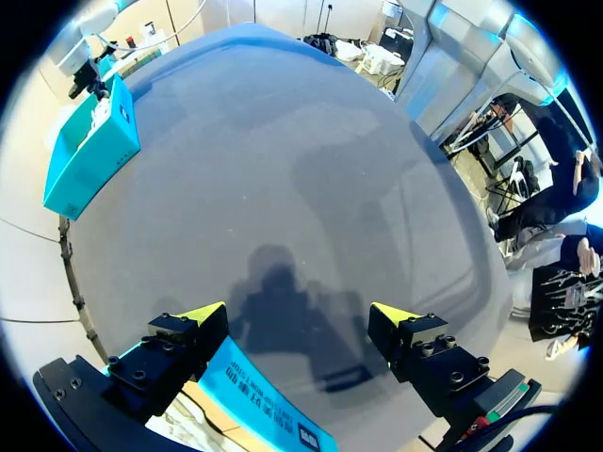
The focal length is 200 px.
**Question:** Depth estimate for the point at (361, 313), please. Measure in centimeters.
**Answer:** It's about 29.9 cm away.

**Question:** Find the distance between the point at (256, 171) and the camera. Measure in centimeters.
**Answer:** I'd say 34.3 cm.

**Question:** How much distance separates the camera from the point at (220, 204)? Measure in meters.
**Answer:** I'd estimate 0.323 m.

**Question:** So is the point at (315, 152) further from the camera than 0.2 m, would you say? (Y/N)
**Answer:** Y.

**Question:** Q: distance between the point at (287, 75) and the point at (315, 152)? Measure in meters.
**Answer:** Straight line: 0.285 m.

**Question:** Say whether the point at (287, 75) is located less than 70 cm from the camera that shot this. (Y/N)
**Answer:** Y.

